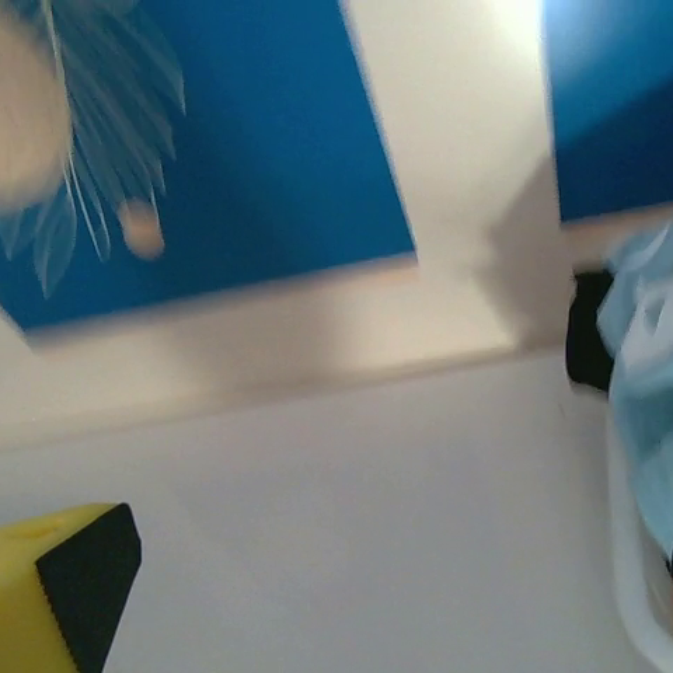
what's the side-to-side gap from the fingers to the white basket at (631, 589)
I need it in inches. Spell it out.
Four inches right.

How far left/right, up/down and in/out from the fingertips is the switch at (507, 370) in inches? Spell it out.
Can't see any switch.

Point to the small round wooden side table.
Not in view.

